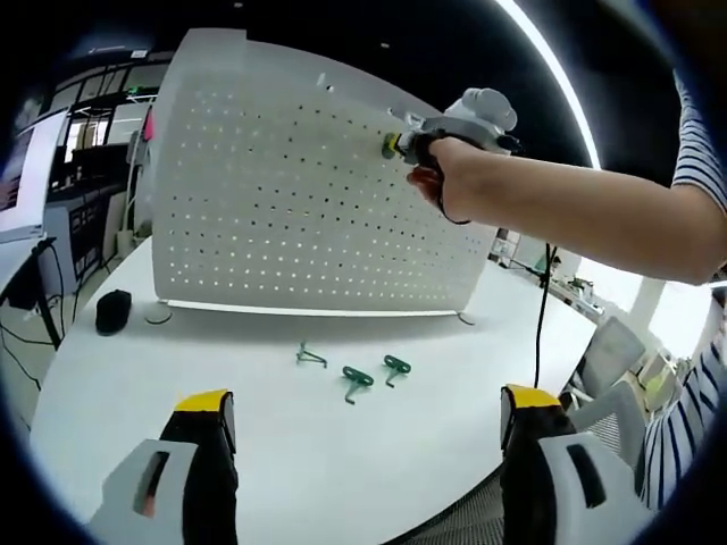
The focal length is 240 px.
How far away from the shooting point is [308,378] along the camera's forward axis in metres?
0.288

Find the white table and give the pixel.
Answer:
(136, 375)

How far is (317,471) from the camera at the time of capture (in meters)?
0.172

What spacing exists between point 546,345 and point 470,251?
1.407ft

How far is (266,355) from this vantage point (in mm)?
301

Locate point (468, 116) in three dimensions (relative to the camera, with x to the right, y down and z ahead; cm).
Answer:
(10.7, -17.1, 19.2)

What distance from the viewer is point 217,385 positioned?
0.224 m

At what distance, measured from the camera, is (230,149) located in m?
0.255

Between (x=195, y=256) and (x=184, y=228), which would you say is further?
(x=195, y=256)

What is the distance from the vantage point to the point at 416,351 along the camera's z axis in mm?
415

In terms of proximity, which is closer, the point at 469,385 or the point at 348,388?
the point at 348,388

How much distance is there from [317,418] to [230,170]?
0.335 m

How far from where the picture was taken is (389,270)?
460 millimetres

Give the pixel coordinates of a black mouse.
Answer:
(111, 311)

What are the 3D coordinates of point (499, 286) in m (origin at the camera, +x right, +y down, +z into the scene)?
(0.689, 0.034, 1.107)

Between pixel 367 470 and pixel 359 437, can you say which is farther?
pixel 359 437

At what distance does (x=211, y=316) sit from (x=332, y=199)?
270 millimetres

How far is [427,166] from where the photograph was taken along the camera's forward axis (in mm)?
269

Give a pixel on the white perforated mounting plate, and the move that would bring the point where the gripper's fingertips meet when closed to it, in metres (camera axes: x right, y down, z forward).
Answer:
[273, 204], offset (-0.131, -0.159, 0.194)

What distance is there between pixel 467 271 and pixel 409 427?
0.421 meters
